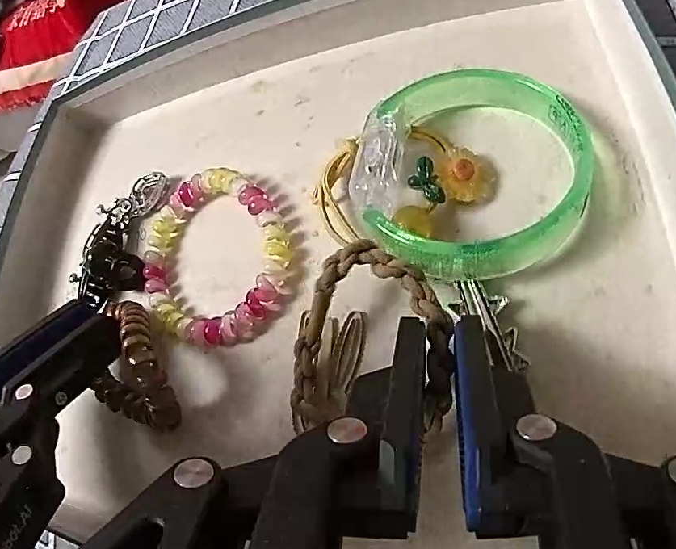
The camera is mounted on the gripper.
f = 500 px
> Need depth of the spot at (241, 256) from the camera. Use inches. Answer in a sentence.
The range from the camera to the spot at (241, 256) is 7.1 in.
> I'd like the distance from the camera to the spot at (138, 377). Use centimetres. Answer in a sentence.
Seen from the camera, the spot at (138, 377) lies at a depth of 16.0 cm.
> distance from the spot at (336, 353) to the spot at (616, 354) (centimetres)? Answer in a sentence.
As the crow flies, the spot at (336, 353) to the spot at (616, 354) is 8.0 cm.
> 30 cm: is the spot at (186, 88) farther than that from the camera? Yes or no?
No.
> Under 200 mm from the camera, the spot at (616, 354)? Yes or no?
Yes.
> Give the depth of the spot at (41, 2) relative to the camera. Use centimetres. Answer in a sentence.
Measured from the camera, the spot at (41, 2) is 80.8 cm away.
